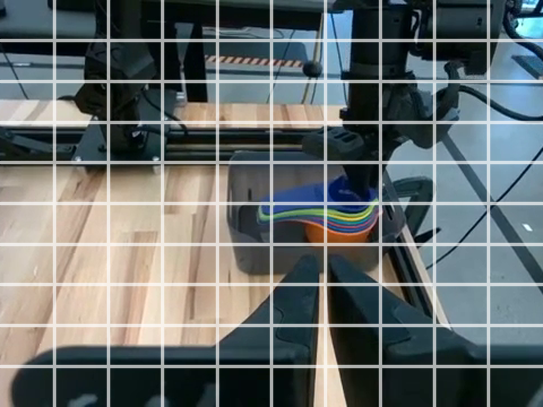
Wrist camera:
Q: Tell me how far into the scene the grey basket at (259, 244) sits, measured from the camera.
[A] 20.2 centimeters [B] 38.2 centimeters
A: [B]
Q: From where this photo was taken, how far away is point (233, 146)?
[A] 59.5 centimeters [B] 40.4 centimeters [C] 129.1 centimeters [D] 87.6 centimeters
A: [A]
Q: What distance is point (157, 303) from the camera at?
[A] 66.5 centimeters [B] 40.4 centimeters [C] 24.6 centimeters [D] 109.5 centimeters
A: [B]
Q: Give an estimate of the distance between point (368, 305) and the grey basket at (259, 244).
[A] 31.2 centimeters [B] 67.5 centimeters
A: [A]
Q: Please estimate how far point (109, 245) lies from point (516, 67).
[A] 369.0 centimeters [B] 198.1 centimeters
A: [A]
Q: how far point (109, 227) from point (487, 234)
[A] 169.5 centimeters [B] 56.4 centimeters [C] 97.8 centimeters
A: [A]
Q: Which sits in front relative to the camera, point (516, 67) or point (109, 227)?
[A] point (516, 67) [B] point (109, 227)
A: [B]
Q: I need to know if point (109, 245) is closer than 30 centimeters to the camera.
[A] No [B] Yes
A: [A]
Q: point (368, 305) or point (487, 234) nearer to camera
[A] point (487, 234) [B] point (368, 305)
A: [B]
